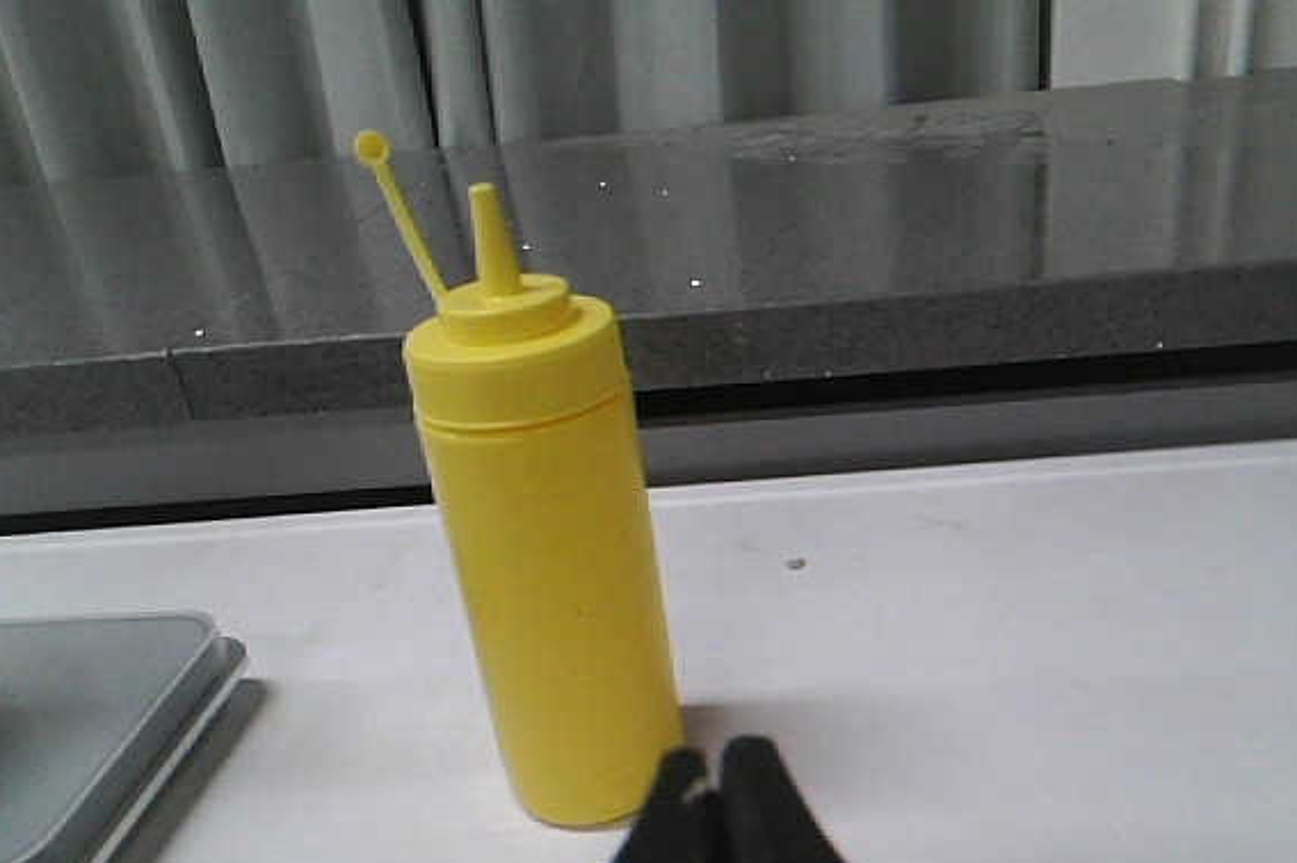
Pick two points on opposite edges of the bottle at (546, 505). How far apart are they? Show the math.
Actual size ≈ 20.3 cm
Edges: (475, 186), (617, 821)
Apparent size = √((617 − 475)² + (821 − 186)²) = 651 px
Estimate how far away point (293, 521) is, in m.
0.60
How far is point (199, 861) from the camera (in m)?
0.38
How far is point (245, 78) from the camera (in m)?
1.10
